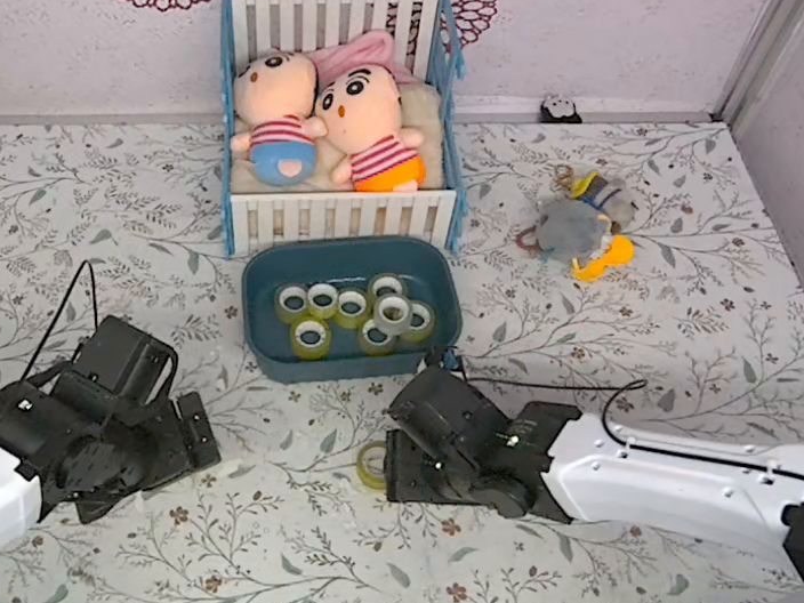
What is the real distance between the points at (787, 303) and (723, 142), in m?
0.28
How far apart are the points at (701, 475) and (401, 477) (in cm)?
31.7
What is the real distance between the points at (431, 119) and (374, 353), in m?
0.32
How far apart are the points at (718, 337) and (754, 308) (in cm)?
6.6
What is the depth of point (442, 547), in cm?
85.8
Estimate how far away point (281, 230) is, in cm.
106.4
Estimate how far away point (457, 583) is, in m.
0.84
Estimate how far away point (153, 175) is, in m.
1.18
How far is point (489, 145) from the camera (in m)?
1.22
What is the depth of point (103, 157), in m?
1.20
